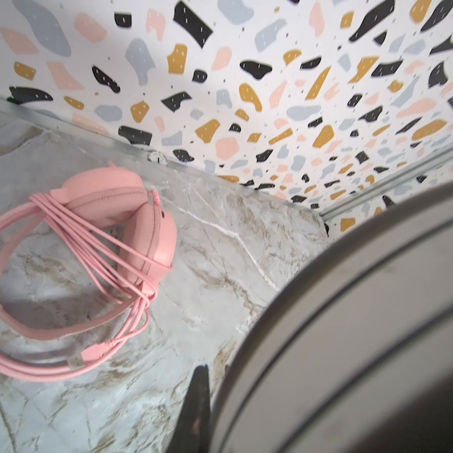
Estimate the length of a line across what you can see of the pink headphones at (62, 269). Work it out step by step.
Real size ≈ 17.2 cm
Endpoints: (20, 206), (116, 351)
Size in the image = sqrt((116 - 20)^2 + (351 - 206)^2) = 174 px
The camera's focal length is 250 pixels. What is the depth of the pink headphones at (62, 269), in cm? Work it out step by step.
Depth = focal length * real size / size in the image = 250 * 17.2 / 174 = 24.7 cm
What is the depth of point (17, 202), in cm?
30.2
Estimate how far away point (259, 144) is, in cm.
52.4
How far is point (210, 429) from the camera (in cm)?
6.1
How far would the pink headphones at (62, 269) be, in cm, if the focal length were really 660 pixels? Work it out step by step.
Depth = focal length * real size / size in the image = 660 * 17.2 / 174 = 65.2 cm
